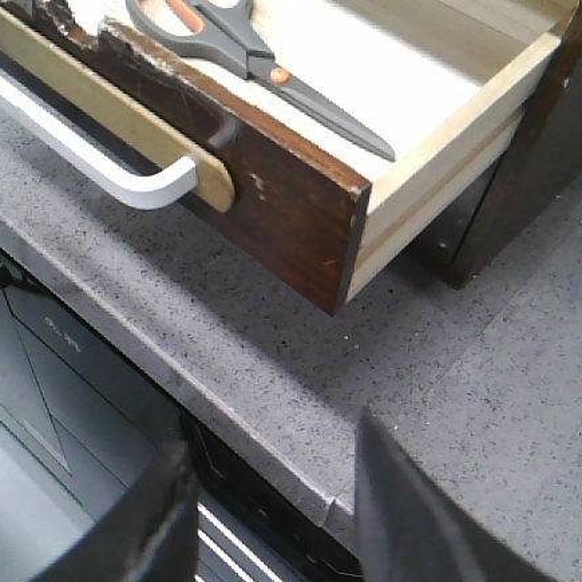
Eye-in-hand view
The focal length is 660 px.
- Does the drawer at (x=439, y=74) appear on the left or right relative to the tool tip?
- Right.
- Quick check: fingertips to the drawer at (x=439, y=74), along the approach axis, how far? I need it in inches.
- ~11.5in.
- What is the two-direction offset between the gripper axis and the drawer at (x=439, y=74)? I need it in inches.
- 3.5in right; 2.4in up.
